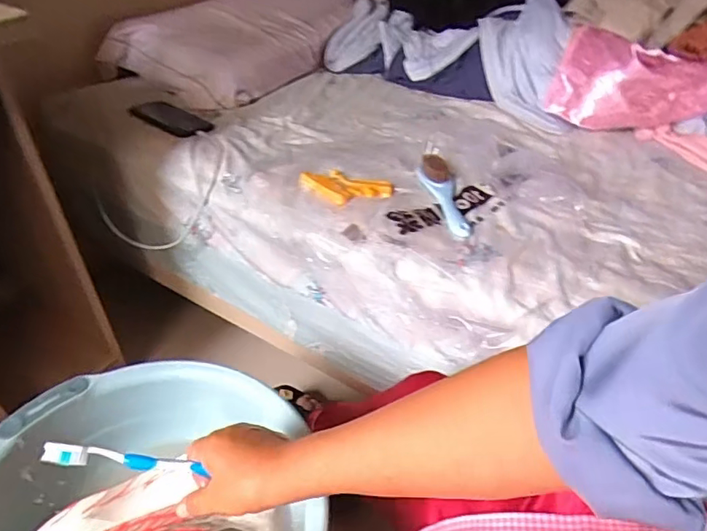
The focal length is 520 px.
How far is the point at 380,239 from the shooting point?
730 millimetres

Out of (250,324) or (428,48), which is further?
(428,48)

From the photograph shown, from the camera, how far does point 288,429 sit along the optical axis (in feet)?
1.800

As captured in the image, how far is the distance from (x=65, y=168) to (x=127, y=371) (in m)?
0.575

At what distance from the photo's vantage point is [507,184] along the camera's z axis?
0.824 meters

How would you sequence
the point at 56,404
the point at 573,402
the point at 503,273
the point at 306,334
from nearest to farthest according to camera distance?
1. the point at 573,402
2. the point at 56,404
3. the point at 503,273
4. the point at 306,334

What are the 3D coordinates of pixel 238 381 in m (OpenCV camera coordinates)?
(-0.132, 0.133, 0.602)

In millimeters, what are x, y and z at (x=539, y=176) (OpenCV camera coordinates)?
(300, -144, 824)

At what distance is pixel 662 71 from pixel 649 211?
30.1 cm

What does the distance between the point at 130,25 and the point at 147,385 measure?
0.848 metres

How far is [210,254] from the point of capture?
0.939 metres

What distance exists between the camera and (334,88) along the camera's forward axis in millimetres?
1113

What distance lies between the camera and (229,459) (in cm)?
41.9

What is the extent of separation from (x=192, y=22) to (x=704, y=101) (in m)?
1.016

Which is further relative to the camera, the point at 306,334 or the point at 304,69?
the point at 304,69

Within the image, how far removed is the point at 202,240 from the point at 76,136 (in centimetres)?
29.5

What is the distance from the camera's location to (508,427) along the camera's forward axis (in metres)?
0.310

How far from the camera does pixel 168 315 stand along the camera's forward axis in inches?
44.05

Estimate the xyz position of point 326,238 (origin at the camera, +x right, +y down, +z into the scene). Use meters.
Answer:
(-0.040, -0.040, 0.758)

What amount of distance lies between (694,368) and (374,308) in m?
0.569

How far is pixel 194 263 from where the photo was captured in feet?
3.239

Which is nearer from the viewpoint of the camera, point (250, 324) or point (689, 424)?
point (689, 424)

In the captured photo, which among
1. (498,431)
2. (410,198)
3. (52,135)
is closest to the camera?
(498,431)
